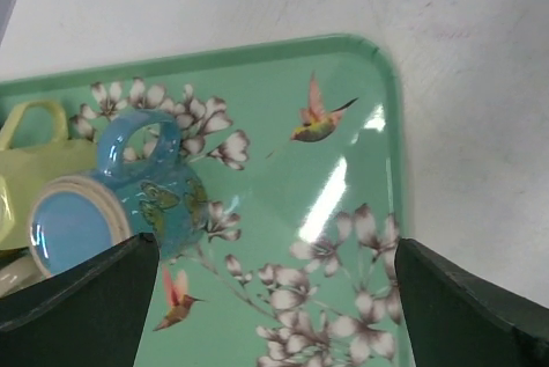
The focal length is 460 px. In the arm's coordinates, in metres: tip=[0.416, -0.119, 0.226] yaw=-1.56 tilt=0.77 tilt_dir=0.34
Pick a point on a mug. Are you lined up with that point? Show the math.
Mug: pixel (87, 212)
Where the gripper would land, going straight down: (369, 174)
Offset right in the image: about -0.159 m
Offset up in the image: about -0.017 m
Image right, in the arm's axes = (cos(yaw), sin(yaw)) = (cos(-1.56), sin(-1.56)) = (0.011, -1.000)
Image up, in the arm's axes = (-sin(yaw), cos(yaw)) = (1.000, 0.011)
Move = offset right * image right + offset up * image up = -0.159 * (0.011, -1.000) + (-0.017) * (1.000, 0.011) = (-0.019, 0.159) m
Target = tip + move = (0.416, -0.119) + (-0.019, 0.159) = (0.397, 0.040) m
Distance to move = sqrt((-0.019)^2 + 0.159^2) = 0.160 m
Lined up (within 0.02 m)? 0.160 >= 0.02, so no
